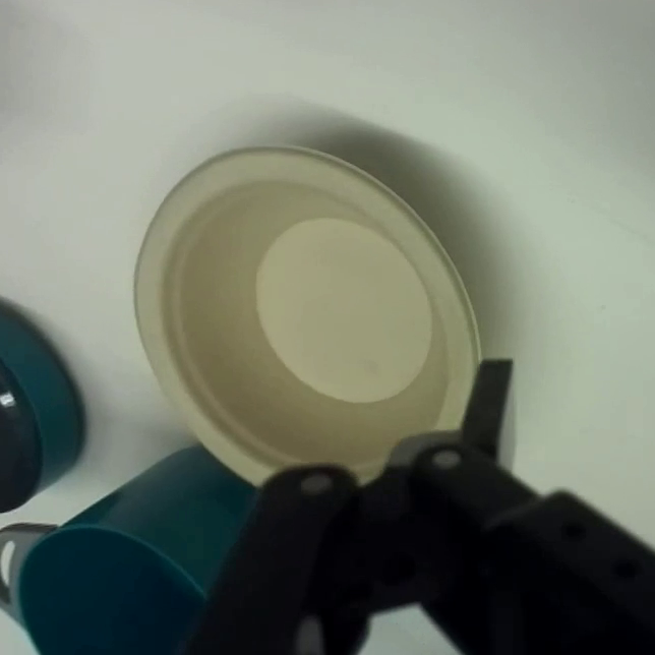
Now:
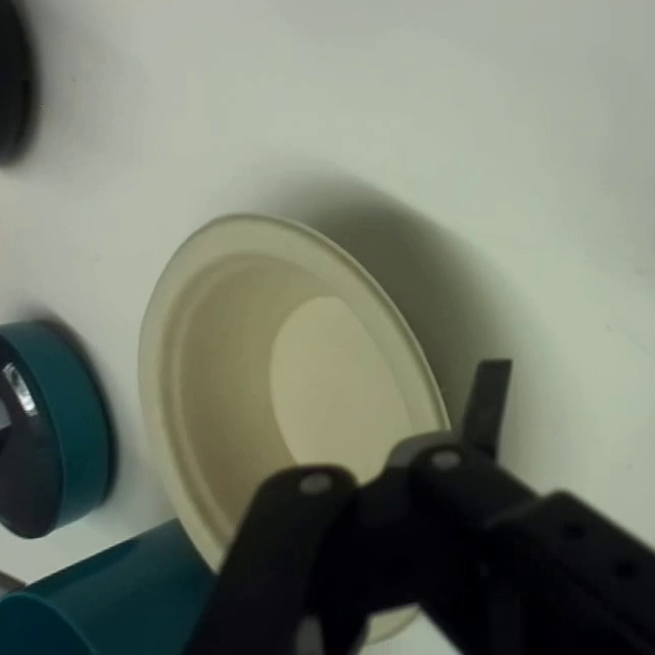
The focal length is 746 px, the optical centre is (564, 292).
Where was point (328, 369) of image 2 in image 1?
[320, 285]
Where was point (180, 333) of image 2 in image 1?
[179, 270]
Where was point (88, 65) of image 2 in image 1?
[5, 33]
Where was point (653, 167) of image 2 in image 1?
[602, 67]
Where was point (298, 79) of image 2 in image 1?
[260, 26]
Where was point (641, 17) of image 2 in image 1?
out of view
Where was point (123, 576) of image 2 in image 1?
[157, 499]
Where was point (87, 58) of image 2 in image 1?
[3, 26]
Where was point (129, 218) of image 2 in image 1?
[75, 180]
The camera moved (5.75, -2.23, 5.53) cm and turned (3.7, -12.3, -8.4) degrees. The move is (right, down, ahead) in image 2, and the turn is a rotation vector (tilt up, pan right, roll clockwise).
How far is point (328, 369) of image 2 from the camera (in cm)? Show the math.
Same point in image 1: (320, 285)
Lens distortion: small
With the camera's turn undone = (320, 285) rotated by (-3.7, 12.3, 8.4) degrees = (488, 310)
Shift in x = 488 - 328 = 160 px
Pixels from centre = 488 - 564 = -76 px
Depth = (focal length * move right - pixels from centre * move ahead) / shift = (746 * 5.75 - (-76) * 5.53) / 160 = (4289.5 - (-420.28)) / 160 = 4709.78 / 160 = 29.4 cm
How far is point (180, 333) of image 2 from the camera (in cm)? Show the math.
Same point in image 1: (179, 270)
Lens distortion: small
With the camera's turn undone = (179, 270) rotated by (-3.7, 12.3, 8.4) degrees = (367, 278)
Shift in x = 367 - 180 = 187 px
Pixels from centre = 367 - 564 = -197 px
Depth = (focal length * move right - pixels from centre * move ahead) / shift = (746 * 5.75 - (-197) * 5.53) / 187 = (4289.5 - (-1089.41)) / 187 = 5378.91 / 187 = 28.8 cm
